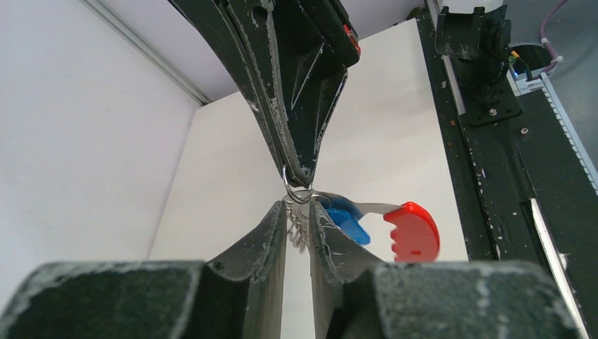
range to the blue tag seen at (341, 217) from gripper tips - 2.5 centimetres
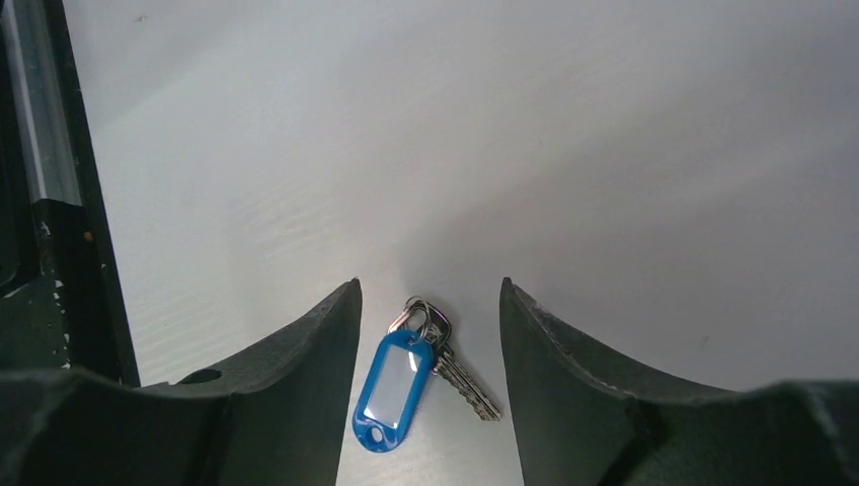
range to the oblong blue plastic tag seen at (401, 369) from gripper tips - 4.0 centimetres
